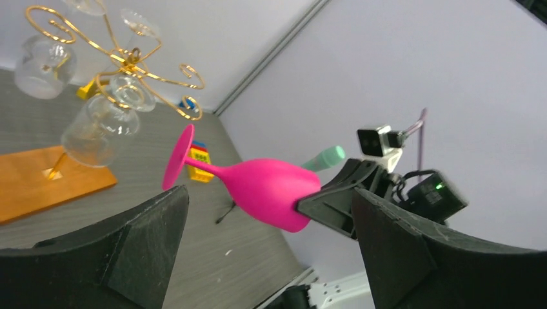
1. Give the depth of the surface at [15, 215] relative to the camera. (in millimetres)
448 millimetres
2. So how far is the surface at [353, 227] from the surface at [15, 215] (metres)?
0.527 metres
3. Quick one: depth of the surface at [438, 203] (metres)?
0.355 metres
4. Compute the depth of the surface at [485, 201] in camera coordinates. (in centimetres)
72.4 centimetres
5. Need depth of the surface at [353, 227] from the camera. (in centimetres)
33.7 centimetres
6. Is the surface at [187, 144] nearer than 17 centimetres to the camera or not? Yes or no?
no
